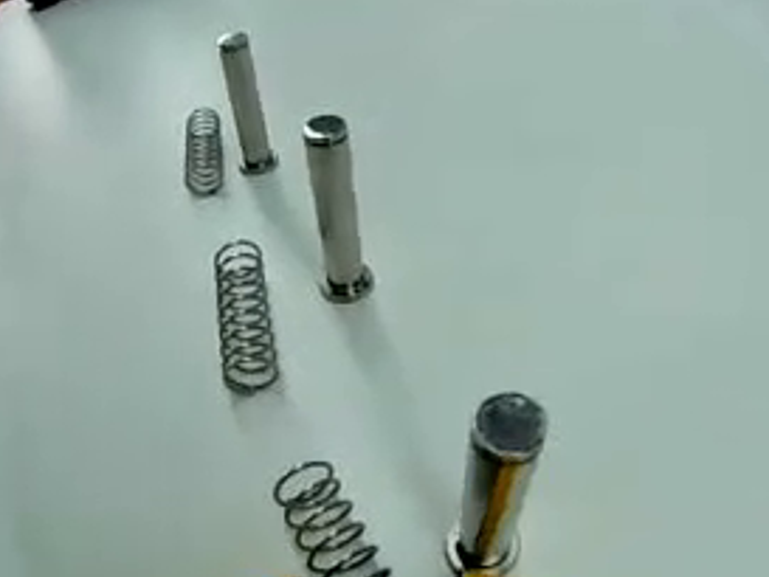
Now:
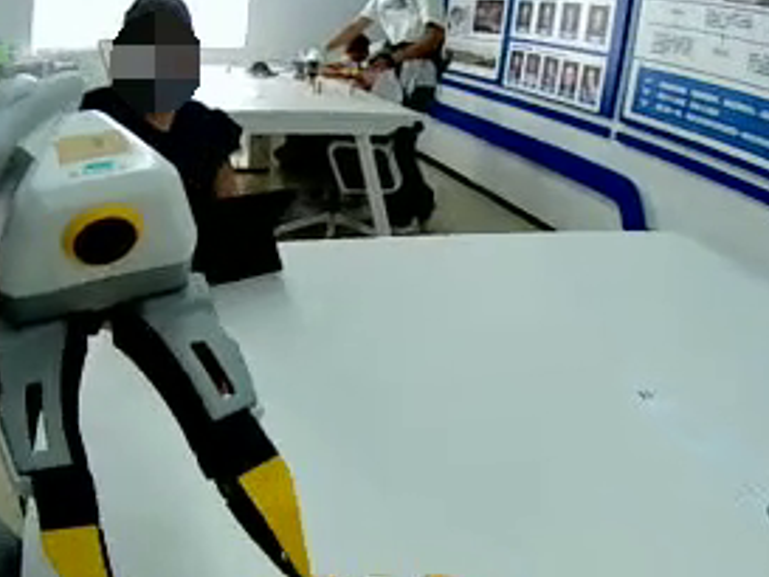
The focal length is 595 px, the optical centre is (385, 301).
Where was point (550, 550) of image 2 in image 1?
[532, 64]
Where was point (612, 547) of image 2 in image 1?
[615, 62]
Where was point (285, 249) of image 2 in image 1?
out of view
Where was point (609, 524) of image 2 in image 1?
[607, 45]
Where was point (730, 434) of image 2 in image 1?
[741, 3]
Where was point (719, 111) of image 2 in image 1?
out of view
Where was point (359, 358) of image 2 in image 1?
out of view
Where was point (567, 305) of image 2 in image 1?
out of view
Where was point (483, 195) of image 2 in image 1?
out of view
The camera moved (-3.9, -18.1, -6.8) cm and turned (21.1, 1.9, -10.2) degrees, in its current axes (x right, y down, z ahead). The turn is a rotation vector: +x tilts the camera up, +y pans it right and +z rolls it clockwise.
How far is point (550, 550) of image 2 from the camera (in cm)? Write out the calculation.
Match in image 1: (532, 64)
Lens distortion: too large to triangulate
Depth ≈ 39.7 cm
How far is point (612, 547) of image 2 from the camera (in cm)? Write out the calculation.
Match in image 1: (615, 62)
Lens distortion: too large to triangulate
Depth ≈ 39.9 cm
